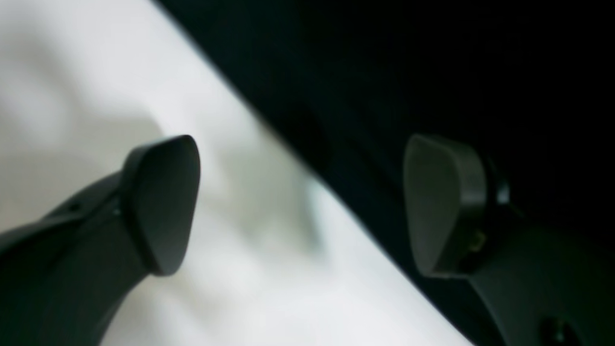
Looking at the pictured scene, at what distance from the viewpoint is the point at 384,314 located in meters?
0.155

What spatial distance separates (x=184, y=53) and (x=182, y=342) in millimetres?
138

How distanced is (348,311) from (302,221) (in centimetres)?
4.7

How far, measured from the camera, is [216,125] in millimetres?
164

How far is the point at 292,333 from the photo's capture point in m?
0.149

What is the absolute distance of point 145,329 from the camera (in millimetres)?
141

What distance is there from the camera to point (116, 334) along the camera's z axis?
139 mm

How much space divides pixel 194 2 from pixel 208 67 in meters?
0.038

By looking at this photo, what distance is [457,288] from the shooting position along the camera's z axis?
0.521 feet

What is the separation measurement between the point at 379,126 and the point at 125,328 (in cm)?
15.2

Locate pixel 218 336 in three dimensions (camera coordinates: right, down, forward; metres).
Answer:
(-0.040, 0.073, 0.145)

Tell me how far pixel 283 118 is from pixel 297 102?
11 mm

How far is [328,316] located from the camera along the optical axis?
0.152 meters

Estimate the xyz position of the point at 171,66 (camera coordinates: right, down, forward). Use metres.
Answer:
(-0.069, -0.054, 0.168)

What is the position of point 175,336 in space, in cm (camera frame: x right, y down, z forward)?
(-5.8, 7.1, 14.3)

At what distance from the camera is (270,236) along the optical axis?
157mm

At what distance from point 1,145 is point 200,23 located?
4.32 inches

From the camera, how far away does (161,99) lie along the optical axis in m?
0.164
